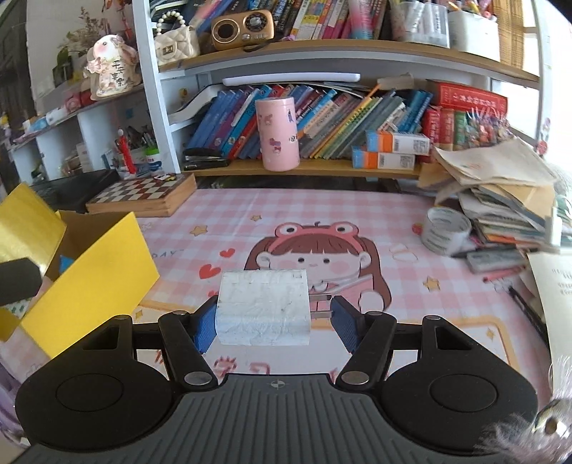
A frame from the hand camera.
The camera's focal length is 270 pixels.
How wide do my fingers need to spread to hold the white plug charger? Give it in centimetres.
4.2 centimetres
Which is nearest the camera out of the white plug charger and the pink cup?
The white plug charger
Between the yellow box seen at <96, 264> and the chessboard box seen at <142, 194>, which is further from where the shot was taken?
The chessboard box
What's the depth to the pink cartoon desk mat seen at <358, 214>? Give it in centimetres.
47.6 centimetres
